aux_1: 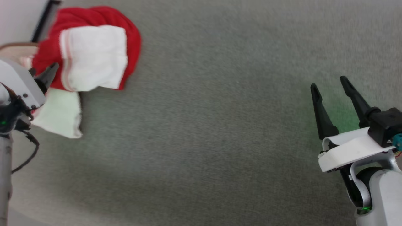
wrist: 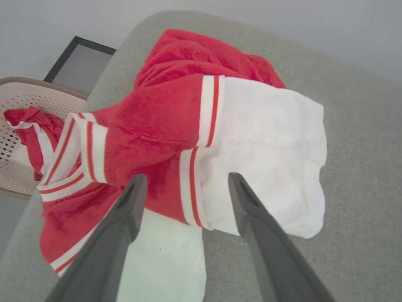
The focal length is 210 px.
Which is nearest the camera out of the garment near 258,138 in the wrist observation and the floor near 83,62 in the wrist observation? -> the garment
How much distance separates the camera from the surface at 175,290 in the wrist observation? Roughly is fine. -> 0.16 m
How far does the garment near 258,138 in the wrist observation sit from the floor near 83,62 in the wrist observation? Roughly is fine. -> 0.72 m
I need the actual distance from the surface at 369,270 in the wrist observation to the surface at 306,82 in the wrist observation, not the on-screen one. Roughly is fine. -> 0.21 m
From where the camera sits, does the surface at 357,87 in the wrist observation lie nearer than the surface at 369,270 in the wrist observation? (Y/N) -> N
